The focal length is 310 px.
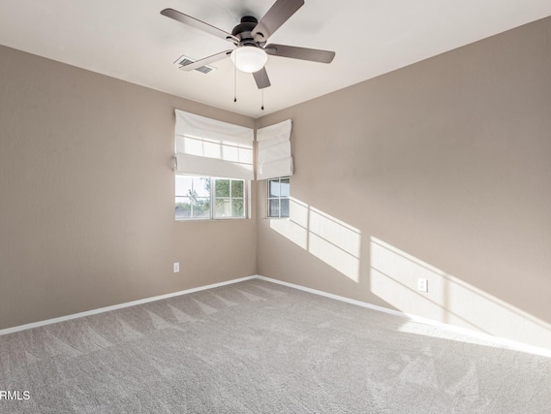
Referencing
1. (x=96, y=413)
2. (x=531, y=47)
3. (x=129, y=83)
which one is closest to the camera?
(x=96, y=413)

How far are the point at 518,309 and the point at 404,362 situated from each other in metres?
1.13

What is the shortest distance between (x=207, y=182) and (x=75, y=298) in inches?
83.5

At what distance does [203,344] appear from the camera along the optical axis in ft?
8.60

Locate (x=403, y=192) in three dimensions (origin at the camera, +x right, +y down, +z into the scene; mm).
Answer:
(1348, -153, 3336)

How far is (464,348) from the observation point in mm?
2576

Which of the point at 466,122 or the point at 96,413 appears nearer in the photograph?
the point at 96,413

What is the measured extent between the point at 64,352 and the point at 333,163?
3324 millimetres

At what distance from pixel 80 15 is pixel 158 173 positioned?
6.01ft

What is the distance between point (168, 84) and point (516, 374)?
4.22m

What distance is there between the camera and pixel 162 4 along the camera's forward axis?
231 centimetres

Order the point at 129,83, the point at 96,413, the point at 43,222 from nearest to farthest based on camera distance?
1. the point at 96,413
2. the point at 43,222
3. the point at 129,83

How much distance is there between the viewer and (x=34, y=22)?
251 centimetres

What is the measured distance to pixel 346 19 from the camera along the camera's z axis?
2520 mm

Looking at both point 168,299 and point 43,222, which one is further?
point 168,299

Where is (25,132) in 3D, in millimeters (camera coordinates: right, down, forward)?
(-2366, -705, 2941)

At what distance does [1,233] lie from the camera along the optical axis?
9.22 feet

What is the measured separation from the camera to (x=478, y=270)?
2.82 m

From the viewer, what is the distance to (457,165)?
2.94m

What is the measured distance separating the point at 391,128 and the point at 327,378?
8.41ft

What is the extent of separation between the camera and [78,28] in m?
2.60

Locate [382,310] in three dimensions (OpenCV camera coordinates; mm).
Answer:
(1174, 1144, 3484)

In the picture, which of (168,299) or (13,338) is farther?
(168,299)
